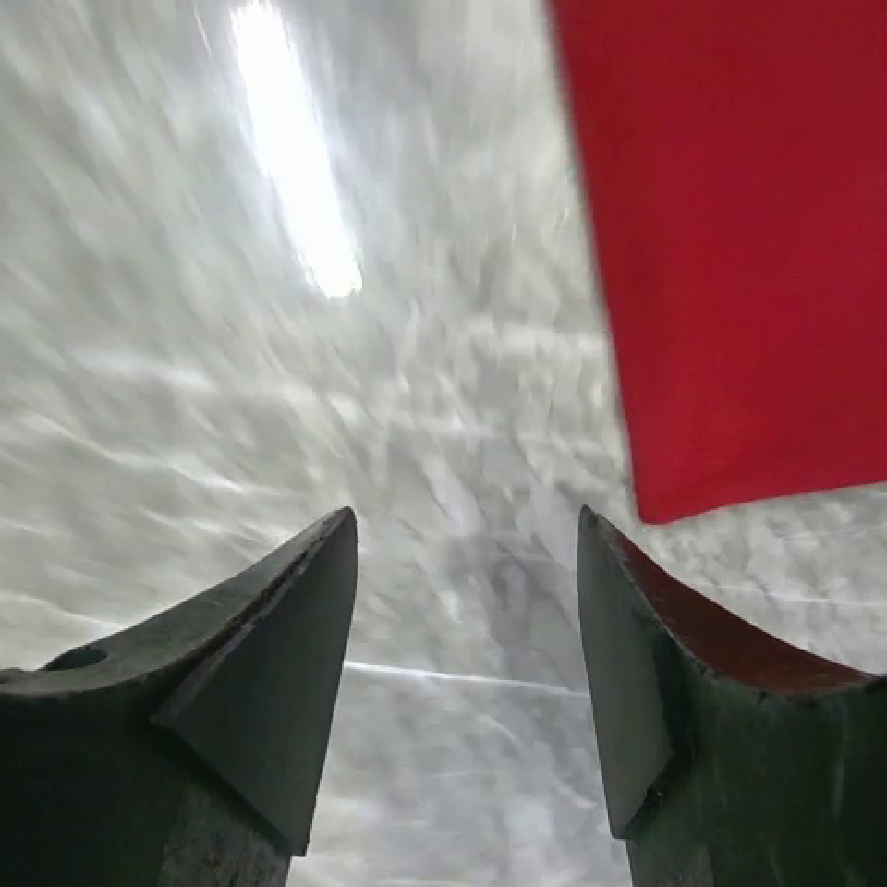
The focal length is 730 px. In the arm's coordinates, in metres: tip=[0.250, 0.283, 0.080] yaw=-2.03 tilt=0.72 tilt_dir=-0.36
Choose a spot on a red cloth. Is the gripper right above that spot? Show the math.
Red cloth: at (826, 180)
Going straight down, the gripper lands at: (492, 470)
Gap right in the picture ≈ 0.087 m
Gap up in the picture ≈ 0.077 m
Picture right, in the arm's axes = (cos(yaw), sin(yaw)) = (cos(-2.03), sin(-2.03)) = (-0.443, -0.896)
Picture up, in the arm's axes = (-sin(yaw), cos(yaw)) = (0.896, -0.443)
Move = gap right * picture right + gap up * picture up = 0.087 * (-0.443, -0.896) + 0.077 * (0.896, -0.443) = (0.030, -0.112) m
Target = tip + move = (0.250, 0.283) + (0.030, -0.112) = (0.280, 0.171) m
Length of the move = sqrt(0.030^2 + (-0.112)^2) = 0.116 m
Lined up (within 0.02 m)? 0.116 >= 0.02, so no
